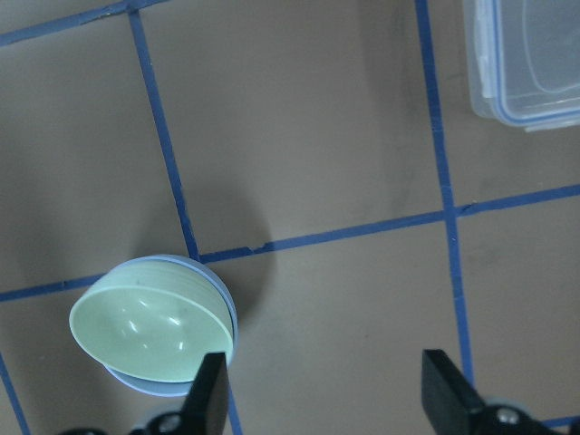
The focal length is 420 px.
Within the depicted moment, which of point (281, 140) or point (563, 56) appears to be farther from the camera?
point (281, 140)

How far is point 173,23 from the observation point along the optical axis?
1.192ft

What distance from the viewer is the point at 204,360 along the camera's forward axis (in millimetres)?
144

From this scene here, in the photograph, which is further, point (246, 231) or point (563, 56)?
point (246, 231)

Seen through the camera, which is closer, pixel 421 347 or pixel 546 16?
pixel 546 16

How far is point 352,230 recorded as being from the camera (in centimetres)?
39.3

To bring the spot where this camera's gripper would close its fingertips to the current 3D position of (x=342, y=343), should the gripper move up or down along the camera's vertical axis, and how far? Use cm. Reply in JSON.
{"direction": "down", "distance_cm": 6.8}

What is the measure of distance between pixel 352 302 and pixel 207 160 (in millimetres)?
192

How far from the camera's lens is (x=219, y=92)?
0.374 meters

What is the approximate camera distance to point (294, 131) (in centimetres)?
37.7

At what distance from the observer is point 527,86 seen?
285mm

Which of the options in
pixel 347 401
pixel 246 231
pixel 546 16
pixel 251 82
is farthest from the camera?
pixel 347 401

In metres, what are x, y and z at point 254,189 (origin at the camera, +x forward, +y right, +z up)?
(0.390, -0.035, 0.026)

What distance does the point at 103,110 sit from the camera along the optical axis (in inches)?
15.08

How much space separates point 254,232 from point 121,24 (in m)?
0.216

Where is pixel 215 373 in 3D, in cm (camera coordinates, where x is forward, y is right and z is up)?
(13.4, -2.4, -5.0)

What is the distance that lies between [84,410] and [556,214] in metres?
0.514

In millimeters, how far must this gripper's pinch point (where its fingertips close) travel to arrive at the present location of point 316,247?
240

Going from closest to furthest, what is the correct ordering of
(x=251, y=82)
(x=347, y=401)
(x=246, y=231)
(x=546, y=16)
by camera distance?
(x=546, y=16) < (x=251, y=82) < (x=246, y=231) < (x=347, y=401)

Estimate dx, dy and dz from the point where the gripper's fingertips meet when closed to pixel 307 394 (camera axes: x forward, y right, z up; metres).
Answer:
(0.272, 0.004, -0.124)

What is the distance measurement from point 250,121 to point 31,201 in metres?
0.228

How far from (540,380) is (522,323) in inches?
2.54

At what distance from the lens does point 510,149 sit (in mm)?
368

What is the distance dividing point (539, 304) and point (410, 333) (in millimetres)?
123

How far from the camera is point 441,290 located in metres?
0.400

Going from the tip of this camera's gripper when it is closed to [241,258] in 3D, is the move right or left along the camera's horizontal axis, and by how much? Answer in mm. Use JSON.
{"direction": "left", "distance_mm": 60}

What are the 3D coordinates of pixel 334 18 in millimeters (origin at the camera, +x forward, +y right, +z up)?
(355, 36, 167)
